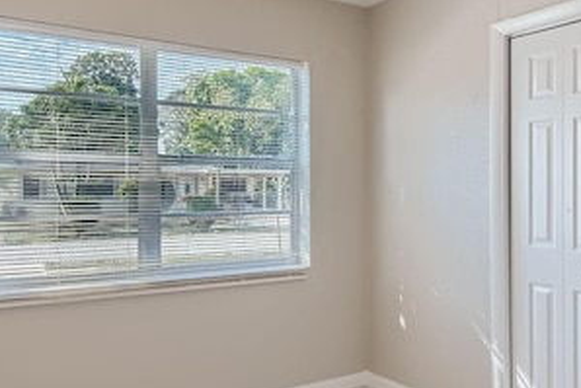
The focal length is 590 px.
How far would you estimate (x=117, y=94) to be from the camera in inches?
124

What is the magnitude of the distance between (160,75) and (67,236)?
0.97 metres

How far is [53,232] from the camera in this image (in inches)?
117

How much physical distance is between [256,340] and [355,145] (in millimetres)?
1379

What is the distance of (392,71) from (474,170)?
3.06 ft

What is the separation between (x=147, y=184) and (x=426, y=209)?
1.57 metres

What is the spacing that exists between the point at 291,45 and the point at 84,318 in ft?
6.32

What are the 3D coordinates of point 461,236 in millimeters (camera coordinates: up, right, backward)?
(-234, 942, -3188)

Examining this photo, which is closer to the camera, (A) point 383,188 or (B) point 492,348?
(B) point 492,348

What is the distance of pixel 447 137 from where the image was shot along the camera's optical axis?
3.27 metres

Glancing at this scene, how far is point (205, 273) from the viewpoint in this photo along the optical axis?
133 inches

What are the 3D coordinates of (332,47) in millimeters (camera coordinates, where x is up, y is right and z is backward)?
(933, 279, -3784)

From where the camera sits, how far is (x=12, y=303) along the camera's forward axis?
2845 mm

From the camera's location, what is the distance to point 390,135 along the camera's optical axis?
370cm

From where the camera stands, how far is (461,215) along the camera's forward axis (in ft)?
10.5

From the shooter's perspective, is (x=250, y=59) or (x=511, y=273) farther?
(x=250, y=59)

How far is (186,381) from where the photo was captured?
10.8 feet

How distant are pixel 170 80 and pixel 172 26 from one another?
0.95ft

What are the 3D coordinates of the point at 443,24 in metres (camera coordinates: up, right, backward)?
(0.96, 0.87, -3.28)

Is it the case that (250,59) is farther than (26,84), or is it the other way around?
(250,59)

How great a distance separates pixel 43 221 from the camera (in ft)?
9.69
